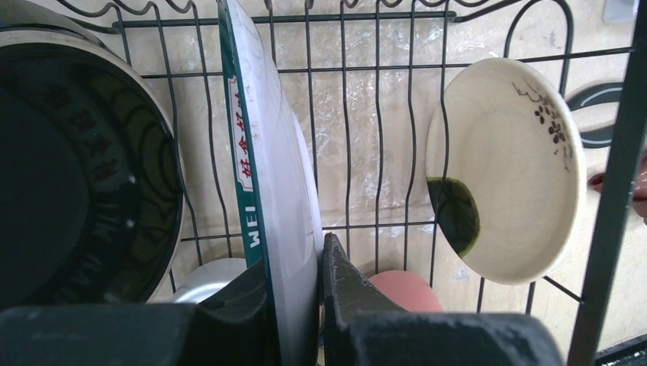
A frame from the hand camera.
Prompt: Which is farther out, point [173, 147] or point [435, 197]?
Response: Point [435, 197].

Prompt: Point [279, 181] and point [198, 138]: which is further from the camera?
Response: Point [198, 138].

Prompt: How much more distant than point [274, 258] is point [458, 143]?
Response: 19.3cm.

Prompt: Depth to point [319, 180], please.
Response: 29.4cm.

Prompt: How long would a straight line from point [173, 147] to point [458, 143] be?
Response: 22.7cm.

